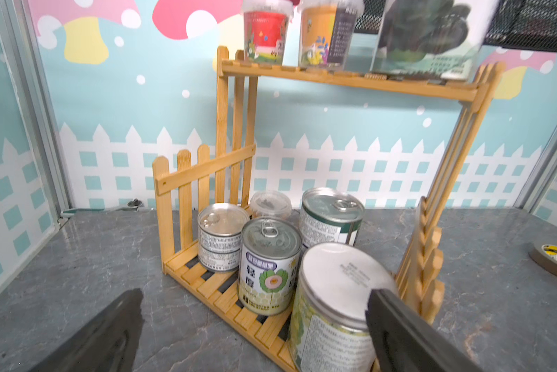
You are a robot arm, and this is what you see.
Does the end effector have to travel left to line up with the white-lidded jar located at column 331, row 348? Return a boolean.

false

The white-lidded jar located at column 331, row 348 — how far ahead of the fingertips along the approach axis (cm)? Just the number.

5.0

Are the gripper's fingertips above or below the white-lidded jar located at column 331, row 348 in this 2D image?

above

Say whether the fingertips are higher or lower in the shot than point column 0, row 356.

higher

